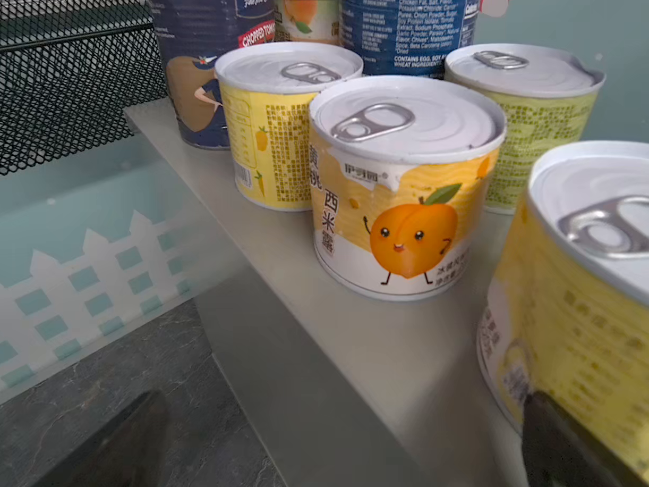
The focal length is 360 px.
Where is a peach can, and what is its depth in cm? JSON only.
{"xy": [404, 212], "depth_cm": 12.1}
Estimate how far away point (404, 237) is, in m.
0.13
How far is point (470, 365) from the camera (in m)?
0.12
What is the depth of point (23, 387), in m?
0.50
